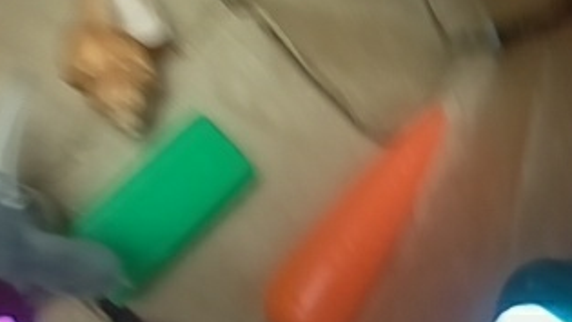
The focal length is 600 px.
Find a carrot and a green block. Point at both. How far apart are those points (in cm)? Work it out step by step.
Carrot: pixel (360, 231), depth ≈ 19.9 cm
Green block: pixel (166, 199), depth ≈ 19.2 cm
Difference across the image ≈ 6.5 cm
Depth difference = 19.9 − 19.2 = 0.7 cm
Total distance = √(difference across the image² + depth difference²) = √(6.5² + 0.7²) = 6.5 cm
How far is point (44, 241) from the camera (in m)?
0.15
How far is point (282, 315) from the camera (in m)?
0.19
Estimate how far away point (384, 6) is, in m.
0.23
